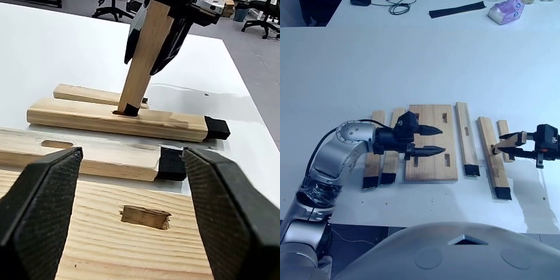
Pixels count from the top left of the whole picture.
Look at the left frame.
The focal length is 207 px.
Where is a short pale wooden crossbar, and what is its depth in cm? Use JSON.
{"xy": [137, 73], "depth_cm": 22.7}
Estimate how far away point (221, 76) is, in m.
0.414
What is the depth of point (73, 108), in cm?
25.2
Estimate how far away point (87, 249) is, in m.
0.136
